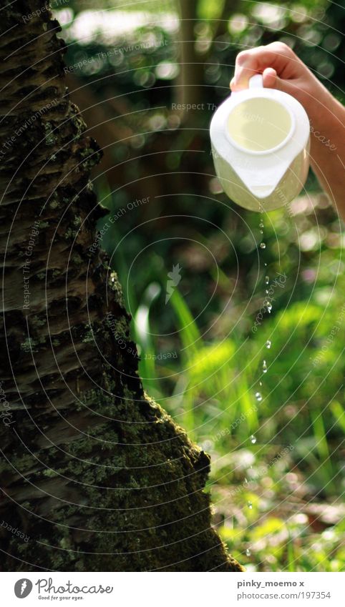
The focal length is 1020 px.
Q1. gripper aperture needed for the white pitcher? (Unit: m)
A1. 0.11

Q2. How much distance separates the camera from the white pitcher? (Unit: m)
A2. 1.25

